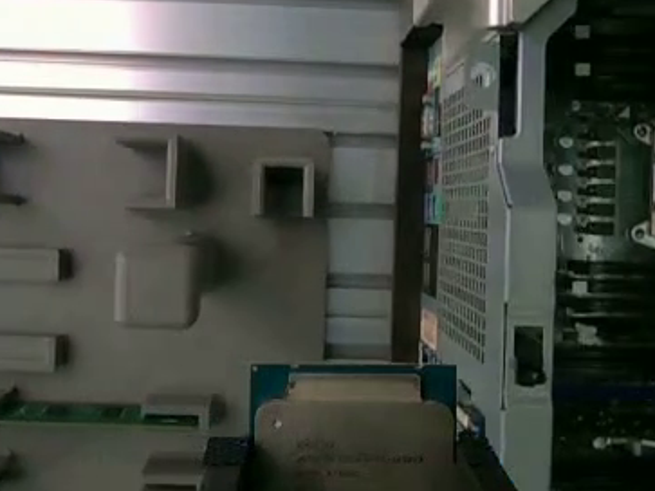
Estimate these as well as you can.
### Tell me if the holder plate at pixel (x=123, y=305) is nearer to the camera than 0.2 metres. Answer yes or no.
no

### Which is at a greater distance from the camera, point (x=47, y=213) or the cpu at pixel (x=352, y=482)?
point (x=47, y=213)

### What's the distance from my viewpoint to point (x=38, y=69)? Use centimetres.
39.4 centimetres

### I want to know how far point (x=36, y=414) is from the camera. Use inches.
15.2 inches

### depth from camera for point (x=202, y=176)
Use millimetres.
395 millimetres

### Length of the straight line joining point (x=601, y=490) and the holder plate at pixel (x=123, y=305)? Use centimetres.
28.3 centimetres

